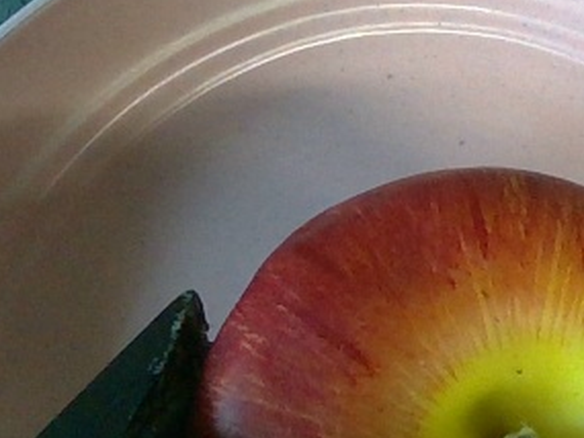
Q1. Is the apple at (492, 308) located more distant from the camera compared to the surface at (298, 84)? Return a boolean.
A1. False

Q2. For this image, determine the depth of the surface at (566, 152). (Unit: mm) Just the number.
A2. 153

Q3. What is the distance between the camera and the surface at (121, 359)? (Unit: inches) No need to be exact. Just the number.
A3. 3

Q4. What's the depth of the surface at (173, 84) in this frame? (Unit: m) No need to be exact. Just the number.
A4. 0.15

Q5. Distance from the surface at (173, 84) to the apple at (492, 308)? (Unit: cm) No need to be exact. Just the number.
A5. 9

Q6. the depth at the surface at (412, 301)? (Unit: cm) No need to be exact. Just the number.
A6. 8

